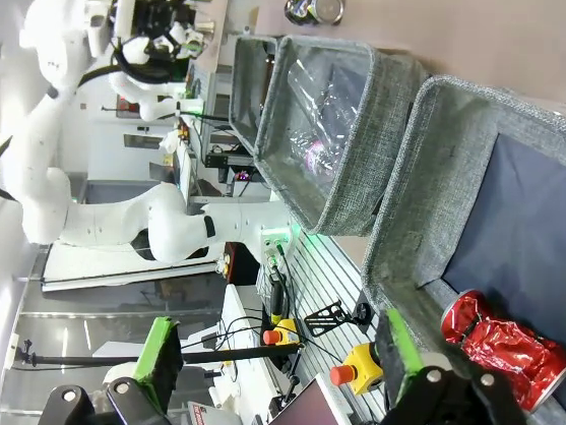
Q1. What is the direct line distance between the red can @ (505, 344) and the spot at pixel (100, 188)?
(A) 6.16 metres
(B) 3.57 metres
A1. A

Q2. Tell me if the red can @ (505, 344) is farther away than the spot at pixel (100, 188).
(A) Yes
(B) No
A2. B

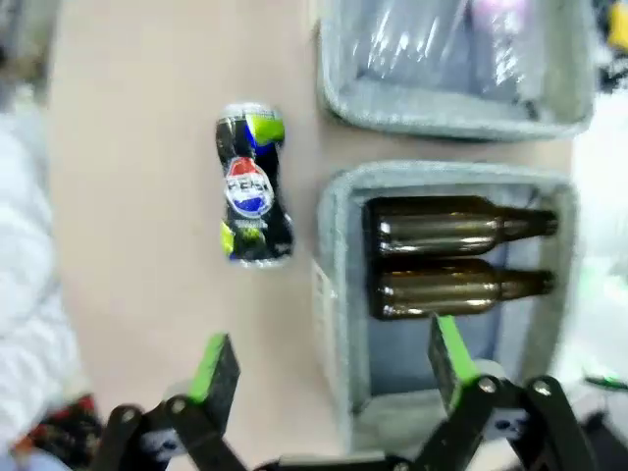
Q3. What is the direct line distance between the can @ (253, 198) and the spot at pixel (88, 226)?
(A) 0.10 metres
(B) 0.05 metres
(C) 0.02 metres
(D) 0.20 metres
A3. D

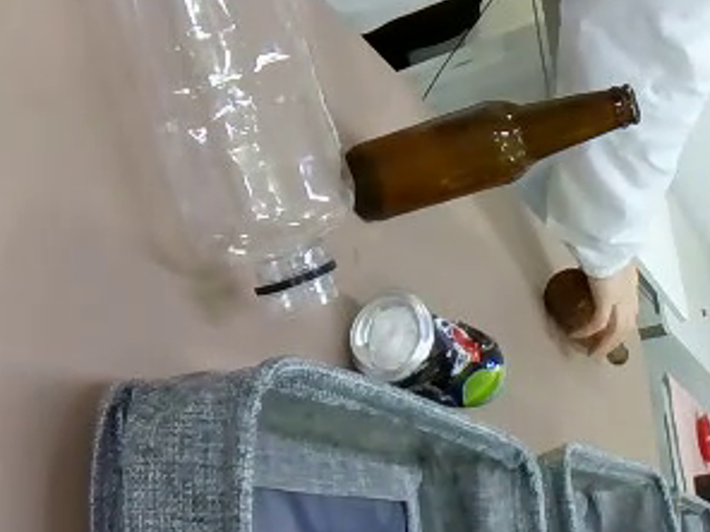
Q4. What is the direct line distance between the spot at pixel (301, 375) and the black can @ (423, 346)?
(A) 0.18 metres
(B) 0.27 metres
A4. A

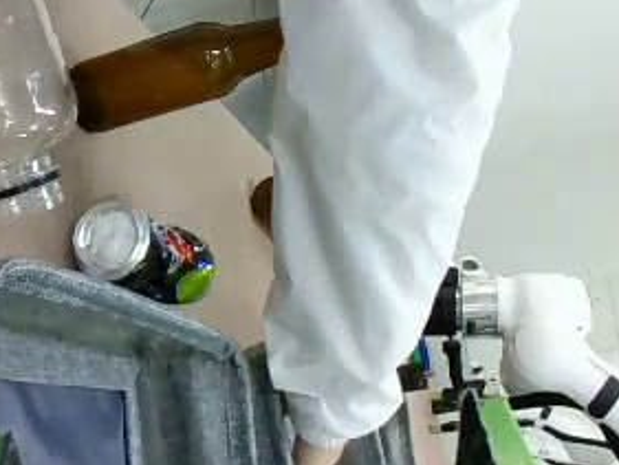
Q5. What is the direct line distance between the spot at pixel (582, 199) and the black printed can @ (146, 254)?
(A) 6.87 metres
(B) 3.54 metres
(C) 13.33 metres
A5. B

